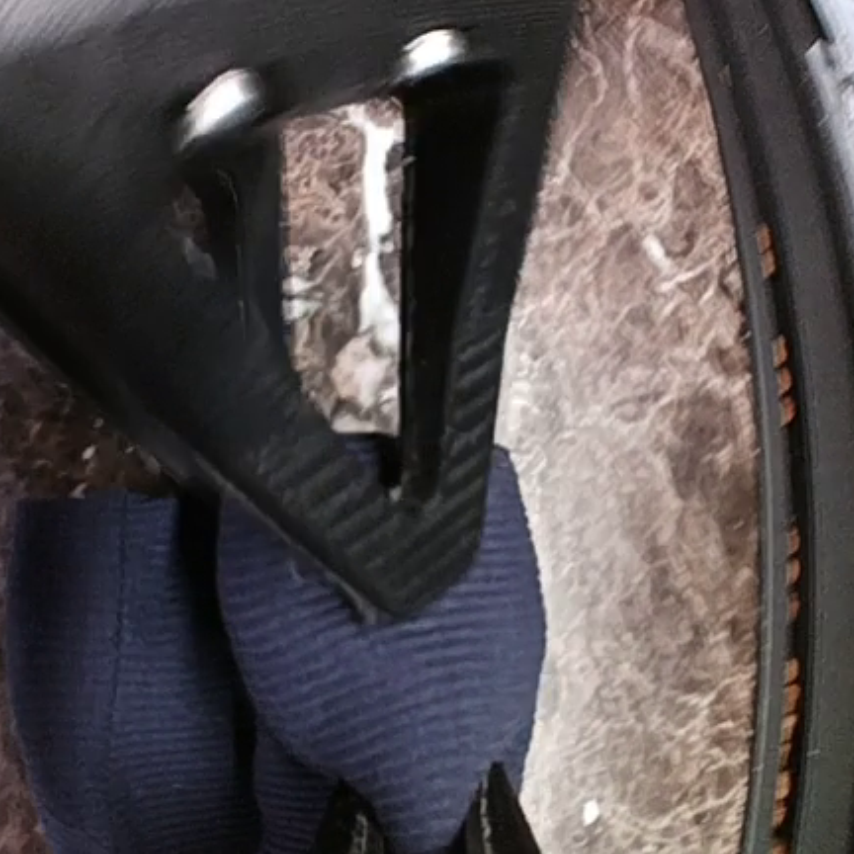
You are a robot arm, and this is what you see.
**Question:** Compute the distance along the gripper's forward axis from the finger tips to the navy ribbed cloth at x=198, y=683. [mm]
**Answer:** 18

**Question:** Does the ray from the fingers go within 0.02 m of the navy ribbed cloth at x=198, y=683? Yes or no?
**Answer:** no

